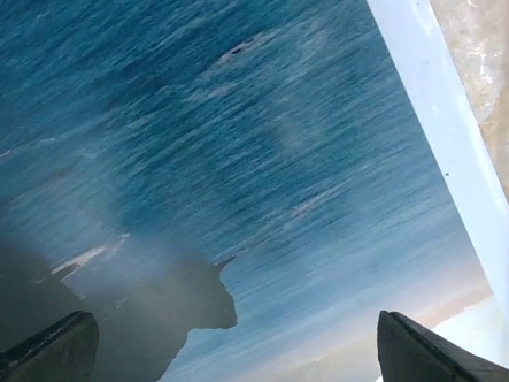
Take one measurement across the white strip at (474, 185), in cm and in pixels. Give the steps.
True size ≈ 1.7 cm
Opposite edges: (452, 195), (496, 176)
Apparent size = √((496 − 452)² + (195 − 176)²) = 48 px
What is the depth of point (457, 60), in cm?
16.2
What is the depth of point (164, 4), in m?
0.15
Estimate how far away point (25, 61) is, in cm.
15.6
